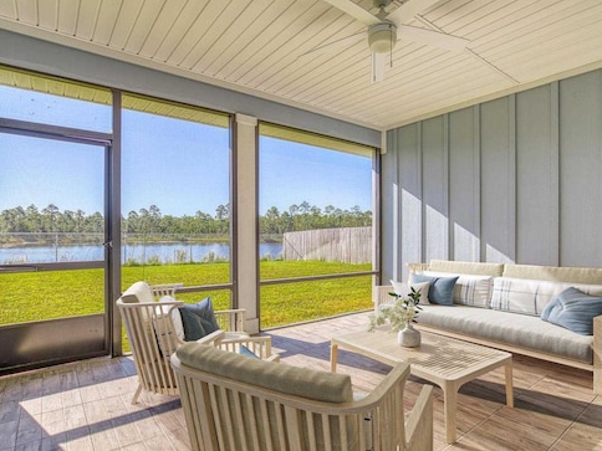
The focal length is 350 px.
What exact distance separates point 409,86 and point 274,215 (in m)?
2.30

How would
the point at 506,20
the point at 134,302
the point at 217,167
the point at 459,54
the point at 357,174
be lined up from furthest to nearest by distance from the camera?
the point at 357,174 → the point at 217,167 → the point at 459,54 → the point at 506,20 → the point at 134,302

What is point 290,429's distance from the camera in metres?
0.95

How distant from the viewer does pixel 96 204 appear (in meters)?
3.43

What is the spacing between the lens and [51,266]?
125 inches

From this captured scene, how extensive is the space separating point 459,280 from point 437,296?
341mm

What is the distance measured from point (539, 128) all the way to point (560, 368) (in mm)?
2617

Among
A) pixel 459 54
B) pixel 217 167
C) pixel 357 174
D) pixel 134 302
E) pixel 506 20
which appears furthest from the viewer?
pixel 357 174

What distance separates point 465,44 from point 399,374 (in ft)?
8.83

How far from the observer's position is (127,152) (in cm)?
360

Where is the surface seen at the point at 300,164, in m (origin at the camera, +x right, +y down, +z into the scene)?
(-0.02, -0.88, 5.08)

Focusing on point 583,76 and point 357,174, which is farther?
point 357,174

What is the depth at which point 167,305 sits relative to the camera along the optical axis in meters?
2.34

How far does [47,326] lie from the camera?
10.4ft

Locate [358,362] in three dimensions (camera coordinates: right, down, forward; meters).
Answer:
(0.55, 1.32, 3.35)

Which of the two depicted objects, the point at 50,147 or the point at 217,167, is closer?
the point at 50,147

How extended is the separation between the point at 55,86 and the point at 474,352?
4.29 m

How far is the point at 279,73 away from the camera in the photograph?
3.90 metres

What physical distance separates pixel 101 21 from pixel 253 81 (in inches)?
64.8

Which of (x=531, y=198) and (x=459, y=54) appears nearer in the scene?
(x=459, y=54)

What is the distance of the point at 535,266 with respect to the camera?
384cm

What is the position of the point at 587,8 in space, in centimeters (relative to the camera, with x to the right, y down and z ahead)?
(219, -166, 275)

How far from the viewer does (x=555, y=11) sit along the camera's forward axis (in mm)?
2796
